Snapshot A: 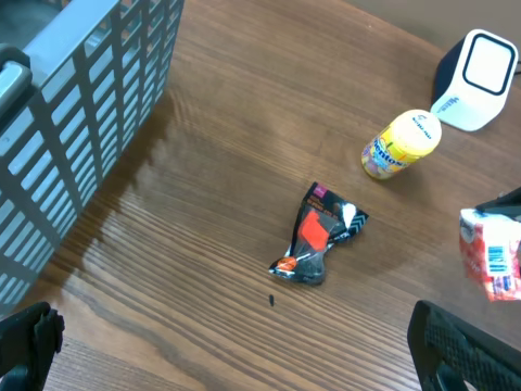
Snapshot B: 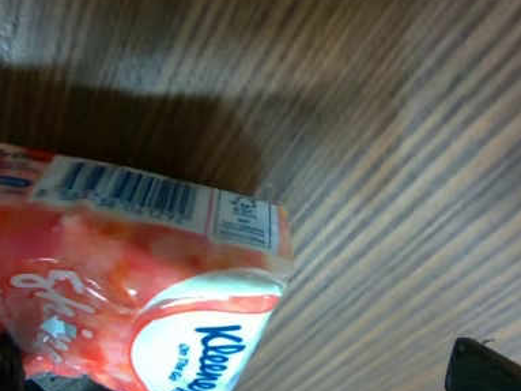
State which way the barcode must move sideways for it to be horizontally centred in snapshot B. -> right
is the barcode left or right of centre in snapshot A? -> right
